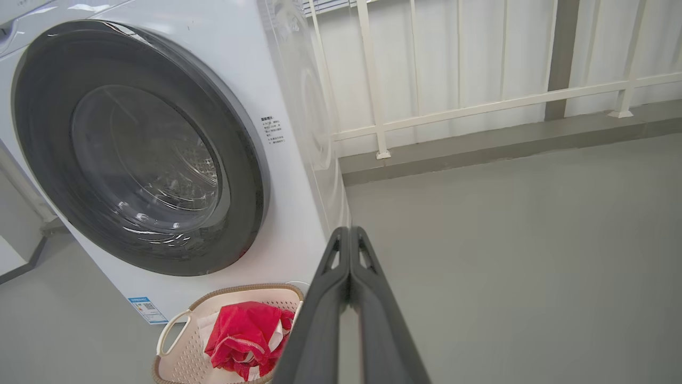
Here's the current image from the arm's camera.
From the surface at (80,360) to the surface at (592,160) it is 1.83m.
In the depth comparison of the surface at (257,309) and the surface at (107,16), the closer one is the surface at (107,16).
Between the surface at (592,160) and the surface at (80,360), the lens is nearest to the surface at (80,360).
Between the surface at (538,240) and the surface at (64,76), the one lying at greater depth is the surface at (538,240).
